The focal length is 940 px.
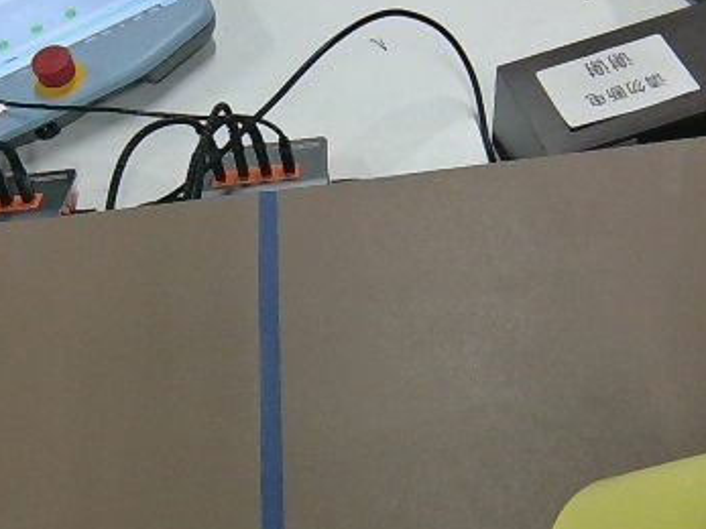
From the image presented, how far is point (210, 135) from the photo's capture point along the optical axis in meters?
0.56

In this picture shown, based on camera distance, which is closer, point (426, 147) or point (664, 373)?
point (664, 373)

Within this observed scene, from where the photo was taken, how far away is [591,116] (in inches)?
21.98

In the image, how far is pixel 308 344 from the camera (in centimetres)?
45.0

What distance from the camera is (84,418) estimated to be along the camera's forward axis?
0.44 meters

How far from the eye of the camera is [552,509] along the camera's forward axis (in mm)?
396

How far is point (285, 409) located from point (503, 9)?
1.325 ft

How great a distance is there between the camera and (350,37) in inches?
28.01

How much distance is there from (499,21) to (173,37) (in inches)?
9.31

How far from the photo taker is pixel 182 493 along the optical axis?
0.41 metres

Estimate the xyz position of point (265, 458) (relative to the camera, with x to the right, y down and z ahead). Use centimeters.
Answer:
(-3.9, 8.8, 41.9)

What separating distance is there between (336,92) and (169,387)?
30.9 cm

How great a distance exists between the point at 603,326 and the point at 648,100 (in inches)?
7.06

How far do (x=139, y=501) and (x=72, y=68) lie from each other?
1.184 feet

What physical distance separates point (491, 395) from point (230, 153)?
0.908 feet

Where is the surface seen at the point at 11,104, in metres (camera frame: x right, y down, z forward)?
(-0.237, -0.111, 0.647)

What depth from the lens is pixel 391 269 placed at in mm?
470

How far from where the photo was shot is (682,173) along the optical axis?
48.6cm

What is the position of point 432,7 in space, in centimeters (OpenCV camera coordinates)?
(5.8, -19.1, 72.1)

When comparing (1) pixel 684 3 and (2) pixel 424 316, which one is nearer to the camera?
(2) pixel 424 316

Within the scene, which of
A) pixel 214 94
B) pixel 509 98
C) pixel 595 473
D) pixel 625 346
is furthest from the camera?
pixel 214 94

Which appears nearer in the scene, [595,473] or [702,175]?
[595,473]

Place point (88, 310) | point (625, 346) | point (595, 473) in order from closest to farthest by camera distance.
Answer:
point (595, 473)
point (625, 346)
point (88, 310)
